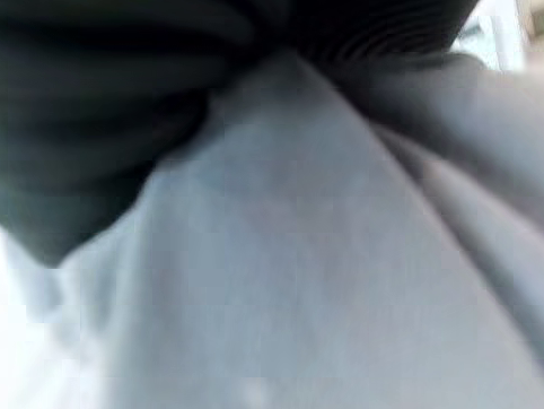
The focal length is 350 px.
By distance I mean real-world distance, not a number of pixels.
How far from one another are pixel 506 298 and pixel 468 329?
1.2 cm

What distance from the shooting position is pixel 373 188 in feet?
0.255

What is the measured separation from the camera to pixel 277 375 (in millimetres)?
63

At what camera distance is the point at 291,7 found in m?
0.079

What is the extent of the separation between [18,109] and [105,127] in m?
0.014

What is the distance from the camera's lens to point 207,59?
0.075 meters

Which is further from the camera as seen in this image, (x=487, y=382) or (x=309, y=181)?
(x=309, y=181)

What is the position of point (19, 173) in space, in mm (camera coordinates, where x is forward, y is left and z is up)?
(76, 52, 6)

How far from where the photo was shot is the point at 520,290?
0.068 m

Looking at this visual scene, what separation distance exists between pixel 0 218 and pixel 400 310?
91mm

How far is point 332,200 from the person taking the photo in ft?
0.257

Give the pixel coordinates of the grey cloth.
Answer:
(363, 316)

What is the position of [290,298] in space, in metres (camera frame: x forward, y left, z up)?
(0.070, -0.004, -0.019)

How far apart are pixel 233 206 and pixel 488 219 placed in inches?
2.13

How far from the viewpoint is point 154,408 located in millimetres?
64

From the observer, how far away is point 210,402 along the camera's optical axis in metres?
0.063
